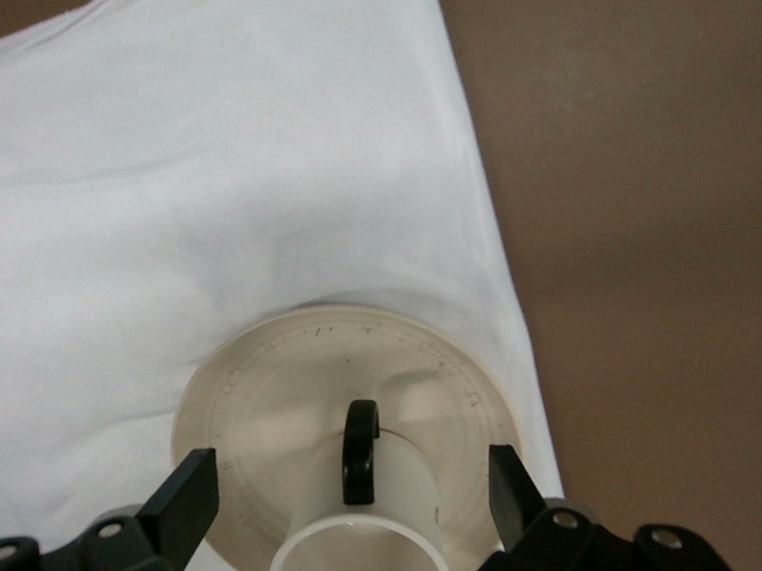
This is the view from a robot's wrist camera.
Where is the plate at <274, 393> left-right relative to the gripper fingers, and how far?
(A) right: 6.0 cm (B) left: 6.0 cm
(B) left: 6.0 cm
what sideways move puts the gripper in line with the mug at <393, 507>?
right: 1.6 cm
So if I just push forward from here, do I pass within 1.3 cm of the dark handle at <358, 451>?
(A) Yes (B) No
(B) No
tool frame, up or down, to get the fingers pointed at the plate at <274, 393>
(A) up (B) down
(B) down
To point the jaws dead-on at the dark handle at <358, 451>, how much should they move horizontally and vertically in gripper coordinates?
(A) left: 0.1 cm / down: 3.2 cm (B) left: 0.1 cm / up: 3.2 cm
(A) left: 0.1 cm / down: 3.2 cm
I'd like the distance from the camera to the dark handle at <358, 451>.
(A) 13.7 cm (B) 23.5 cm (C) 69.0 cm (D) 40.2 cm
(B) 23.5 cm
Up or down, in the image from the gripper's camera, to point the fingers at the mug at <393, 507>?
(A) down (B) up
(A) down
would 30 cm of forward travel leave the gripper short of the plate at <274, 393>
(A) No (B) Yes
(A) No
